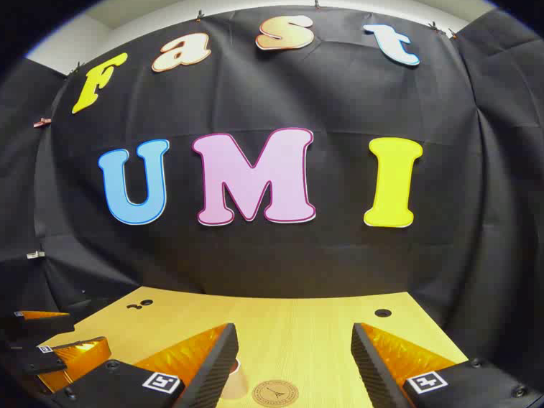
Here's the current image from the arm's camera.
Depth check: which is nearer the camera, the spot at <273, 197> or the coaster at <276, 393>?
Between the spot at <273, 197> and the coaster at <276, 393>, the lens is nearest to the coaster at <276, 393>.
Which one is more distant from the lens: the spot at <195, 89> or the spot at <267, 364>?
For the spot at <195, 89> versus the spot at <267, 364>, the deeper object is the spot at <195, 89>.
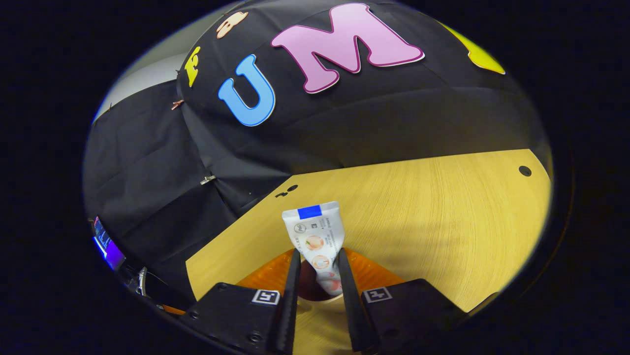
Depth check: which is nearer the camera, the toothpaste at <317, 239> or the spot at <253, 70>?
Between the toothpaste at <317, 239> and the spot at <253, 70>, the lens is nearest to the toothpaste at <317, 239>.
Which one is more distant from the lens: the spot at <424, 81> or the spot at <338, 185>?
For the spot at <424, 81> versus the spot at <338, 185>, the deeper object is the spot at <338, 185>.
